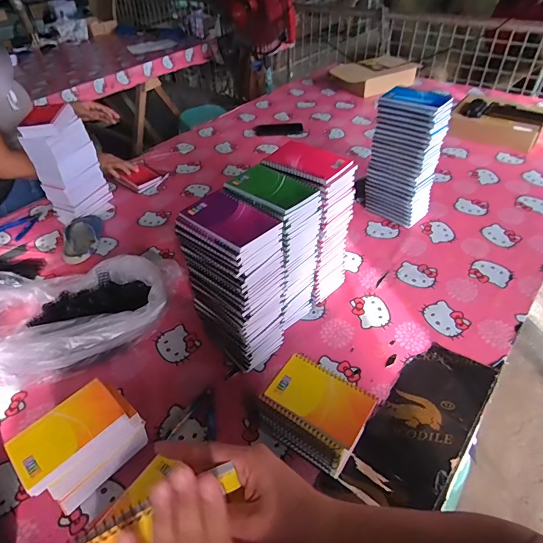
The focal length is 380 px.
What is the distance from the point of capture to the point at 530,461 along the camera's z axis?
144.0 cm

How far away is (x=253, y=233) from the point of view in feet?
1.649

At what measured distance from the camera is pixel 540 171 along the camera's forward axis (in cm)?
115.6

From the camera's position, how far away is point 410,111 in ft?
2.692

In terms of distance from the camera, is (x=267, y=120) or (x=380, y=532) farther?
(x=267, y=120)

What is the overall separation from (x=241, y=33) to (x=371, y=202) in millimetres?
1613

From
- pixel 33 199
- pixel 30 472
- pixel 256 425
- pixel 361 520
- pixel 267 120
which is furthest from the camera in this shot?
pixel 267 120

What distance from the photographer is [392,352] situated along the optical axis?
0.701m

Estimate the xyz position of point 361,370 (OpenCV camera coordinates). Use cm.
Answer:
(15.8, 17.5, 67.5)

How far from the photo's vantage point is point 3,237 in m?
1.028

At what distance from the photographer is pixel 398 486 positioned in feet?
1.765

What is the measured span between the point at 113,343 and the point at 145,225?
448mm

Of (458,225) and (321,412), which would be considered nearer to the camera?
(321,412)

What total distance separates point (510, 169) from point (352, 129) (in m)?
0.544

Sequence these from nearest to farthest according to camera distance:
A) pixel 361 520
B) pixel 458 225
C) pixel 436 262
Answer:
pixel 361 520, pixel 436 262, pixel 458 225

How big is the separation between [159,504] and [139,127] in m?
2.731

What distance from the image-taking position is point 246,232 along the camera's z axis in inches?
19.85

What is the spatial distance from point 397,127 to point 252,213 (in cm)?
49.9

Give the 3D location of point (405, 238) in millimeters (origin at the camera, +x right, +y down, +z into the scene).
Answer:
(328, -80, 936)

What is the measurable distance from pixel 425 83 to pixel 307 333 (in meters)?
1.593

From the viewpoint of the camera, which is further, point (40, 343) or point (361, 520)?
point (40, 343)

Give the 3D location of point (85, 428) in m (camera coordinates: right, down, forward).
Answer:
(-0.245, 0.207, 0.503)

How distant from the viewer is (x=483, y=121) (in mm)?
1240
